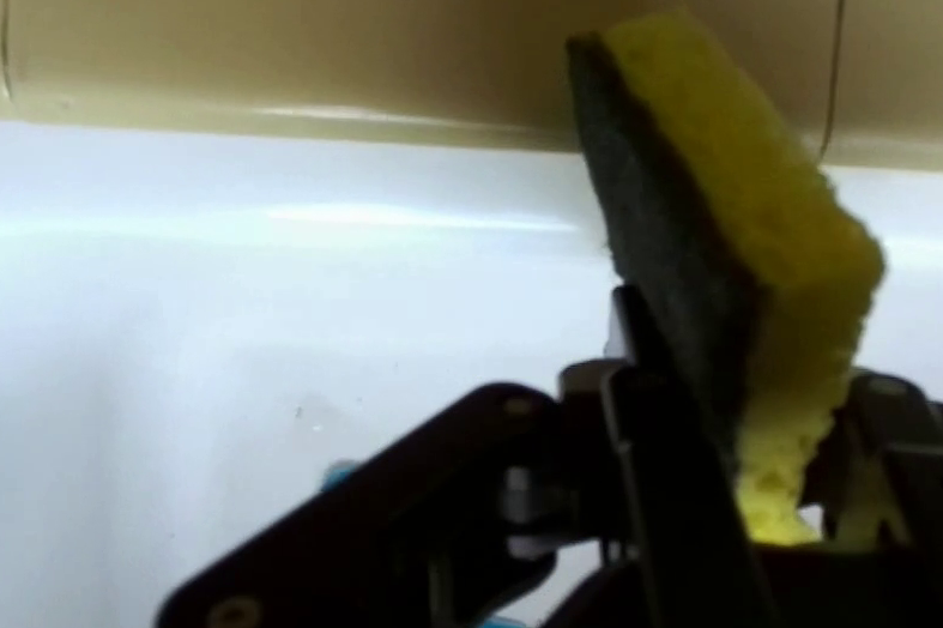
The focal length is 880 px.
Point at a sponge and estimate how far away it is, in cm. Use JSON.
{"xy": [745, 255], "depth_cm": 9.6}
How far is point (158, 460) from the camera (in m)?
0.347
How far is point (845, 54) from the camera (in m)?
0.169
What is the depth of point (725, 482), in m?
0.098
